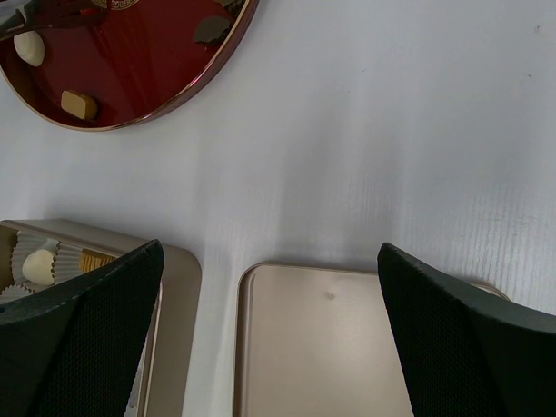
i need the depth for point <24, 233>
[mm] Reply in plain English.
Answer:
I'd estimate 325 millimeters.
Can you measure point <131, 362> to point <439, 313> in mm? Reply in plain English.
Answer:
I get 98 millimeters.
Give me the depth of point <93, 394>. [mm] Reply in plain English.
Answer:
I'd estimate 95 millimeters.
